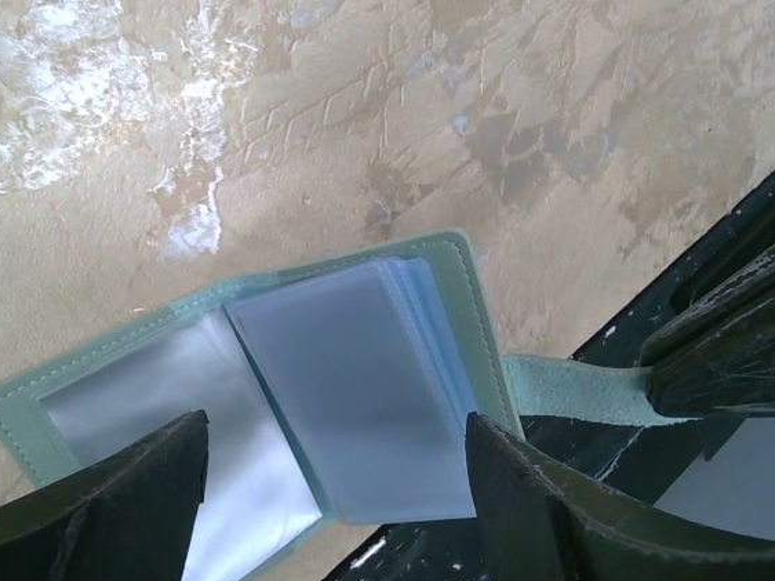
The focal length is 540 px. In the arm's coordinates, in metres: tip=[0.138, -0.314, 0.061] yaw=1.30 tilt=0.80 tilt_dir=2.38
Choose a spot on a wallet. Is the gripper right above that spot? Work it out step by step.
Wallet: pixel (338, 373)
Where the gripper would land: (301, 399)
Offset right in the image ≈ 0.008 m
Offset up in the image ≈ 0.011 m
Image right, in the arm's axes = (cos(yaw), sin(yaw)) = (cos(1.30), sin(1.30)) = (0.267, 0.964)
Image up, in the arm's axes = (-sin(yaw), cos(yaw)) = (-0.964, 0.267)
Move = offset right × image right + offset up × image up = 0.008 × (0.267, 0.964) + 0.011 × (-0.964, 0.267) = (-0.008, 0.011) m
Target = tip + move = (0.138, -0.314) + (-0.008, 0.011) = (0.130, -0.303) m
Distance to move = √((-0.008)² + 0.011²) = 0.014 m
Lined up (within 0.02 m)? 0.014 < 0.02, so yes
